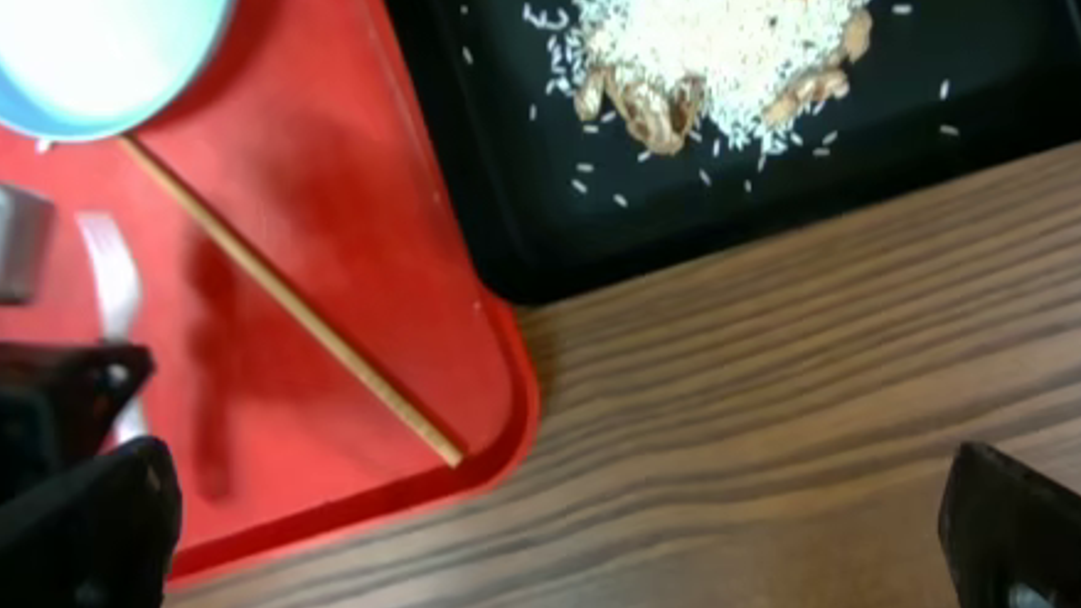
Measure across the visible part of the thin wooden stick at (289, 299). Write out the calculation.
Real size ~ 23.3 cm
Opposite edges: (122, 138), (459, 462)
Size in pixels = sqrt((459 - 122)**2 + (462 - 138)**2) = 467 px
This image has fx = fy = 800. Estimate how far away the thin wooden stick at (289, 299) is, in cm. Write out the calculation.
Distance from the camera = focal length * real size / size in pixels = 800 * 23.3 / 467 = 39.9 cm
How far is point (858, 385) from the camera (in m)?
0.34
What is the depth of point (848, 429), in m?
0.34
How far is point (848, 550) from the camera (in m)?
0.35
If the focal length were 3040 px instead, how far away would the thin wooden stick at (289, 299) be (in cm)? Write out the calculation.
Distance from the camera = focal length * real size / size in pixels = 3040 * 23.3 / 467 = 151.7 cm
